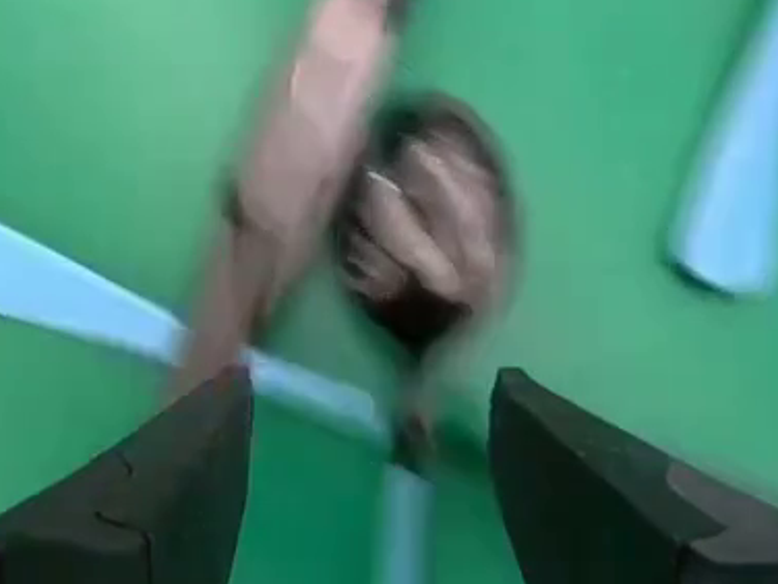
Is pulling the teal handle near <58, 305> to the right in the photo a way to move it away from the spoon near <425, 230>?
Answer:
no
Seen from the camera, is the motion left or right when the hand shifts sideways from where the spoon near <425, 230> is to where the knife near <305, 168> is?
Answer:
left
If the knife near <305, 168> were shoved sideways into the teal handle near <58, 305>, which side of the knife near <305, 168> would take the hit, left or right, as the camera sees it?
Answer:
left
